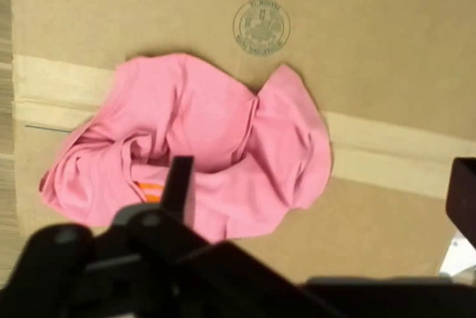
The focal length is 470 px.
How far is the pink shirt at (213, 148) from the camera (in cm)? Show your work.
Real size ~ 25.7 cm
Opposite edges: (70, 132), (331, 163)
Apparent size = sqrt((331 - 70)**2 + (163 - 132)**2) = 263 px
Distance from the camera = focal length * real size / apparent size = 470 * 25.7 / 263 = 45.9 cm
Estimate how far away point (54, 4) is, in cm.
42.6
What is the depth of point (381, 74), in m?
0.433
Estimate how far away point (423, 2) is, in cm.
40.7
